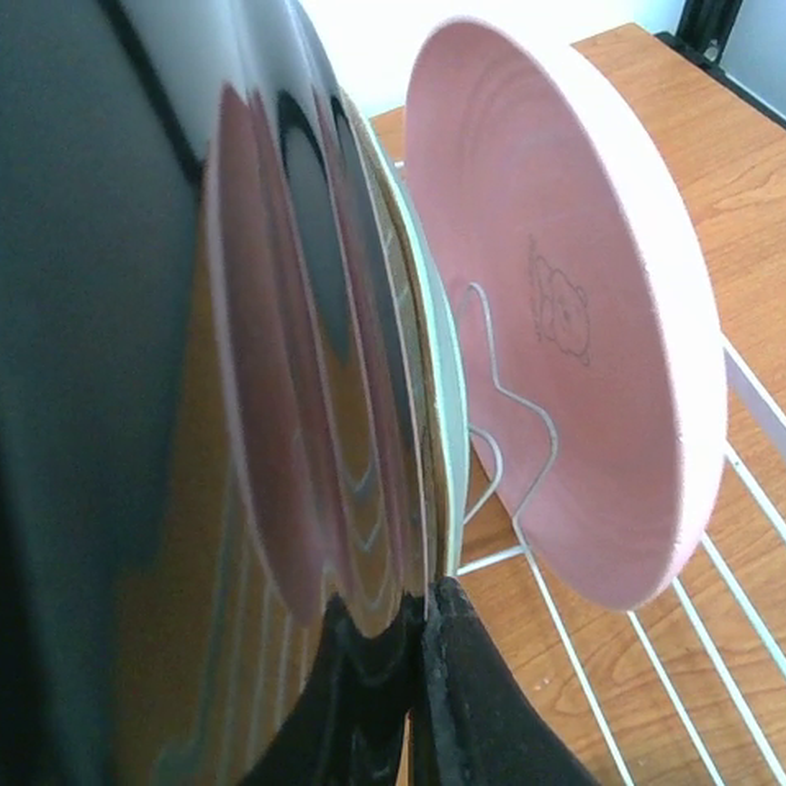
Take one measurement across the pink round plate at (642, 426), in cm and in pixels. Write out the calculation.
Actual size: about 14.7 cm
Edge pixels: (508, 36), (654, 596)
Apparent size = sqrt((654 - 508)^2 + (596 - 36)^2) = 579 px
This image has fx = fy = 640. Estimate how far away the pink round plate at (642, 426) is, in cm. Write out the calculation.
Distance from the camera = focal length * actual size / apparent size = 640 * 14.7 / 579 = 16.2 cm
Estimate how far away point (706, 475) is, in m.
0.14
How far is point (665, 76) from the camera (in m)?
0.46
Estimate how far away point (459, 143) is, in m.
0.22
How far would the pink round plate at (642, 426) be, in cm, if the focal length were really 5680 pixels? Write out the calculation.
Distance from the camera = focal length * actual size / apparent size = 5680 * 14.7 / 579 = 144.2 cm
